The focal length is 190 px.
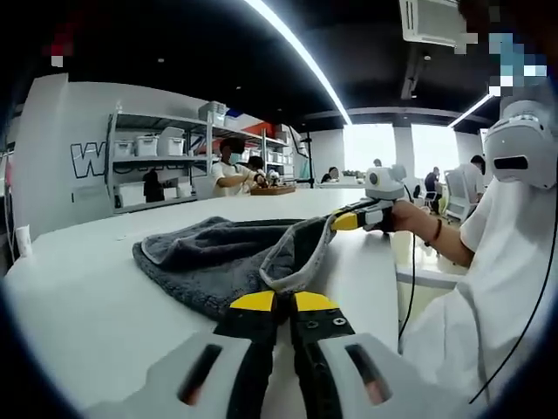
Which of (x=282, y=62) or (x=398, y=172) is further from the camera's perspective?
(x=282, y=62)

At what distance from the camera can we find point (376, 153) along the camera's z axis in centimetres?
506.9

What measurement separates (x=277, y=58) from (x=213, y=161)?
2020 millimetres

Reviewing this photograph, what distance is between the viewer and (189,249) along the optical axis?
8.41 inches

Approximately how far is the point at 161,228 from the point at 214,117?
8.913ft

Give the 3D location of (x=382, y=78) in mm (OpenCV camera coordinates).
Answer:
(2064, -2701, 2657)

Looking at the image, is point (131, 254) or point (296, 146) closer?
point (131, 254)

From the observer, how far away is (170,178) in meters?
2.59

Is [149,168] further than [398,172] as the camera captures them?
Yes

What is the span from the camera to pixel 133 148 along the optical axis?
1628 millimetres

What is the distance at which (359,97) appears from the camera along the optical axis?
372.4 centimetres

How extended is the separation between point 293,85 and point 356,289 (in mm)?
4019

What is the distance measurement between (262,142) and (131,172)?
8.713 ft

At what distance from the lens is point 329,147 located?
5729 mm

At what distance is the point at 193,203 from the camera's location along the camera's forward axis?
1.11 meters

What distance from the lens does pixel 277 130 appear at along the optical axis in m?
5.02

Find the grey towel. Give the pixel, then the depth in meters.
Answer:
(235, 253), 0.238 meters

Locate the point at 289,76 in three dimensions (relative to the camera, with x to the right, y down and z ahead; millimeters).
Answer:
(128, -2523, 2844)
